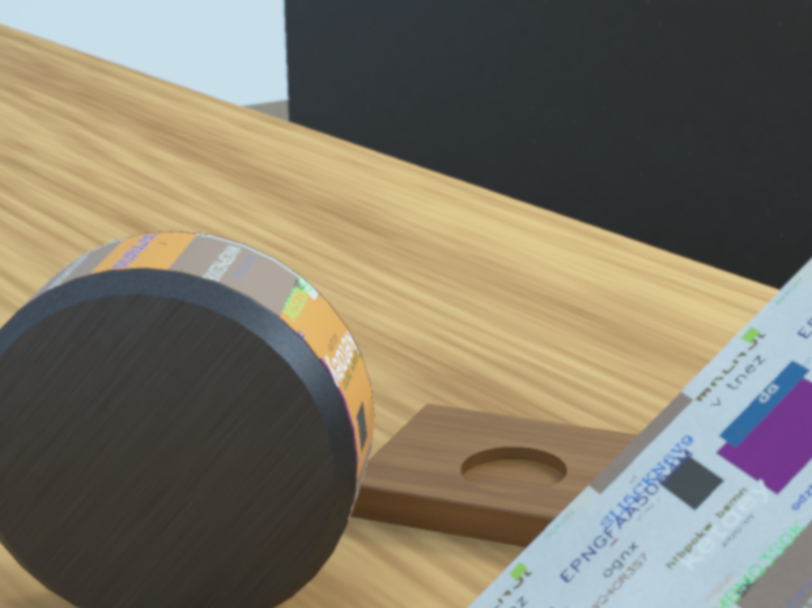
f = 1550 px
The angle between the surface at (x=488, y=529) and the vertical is 0°.
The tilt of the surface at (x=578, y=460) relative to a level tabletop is 0°.
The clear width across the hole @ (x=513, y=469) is 1.1 inches.
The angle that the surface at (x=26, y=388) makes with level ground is 90°.
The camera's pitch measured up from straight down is 71°.
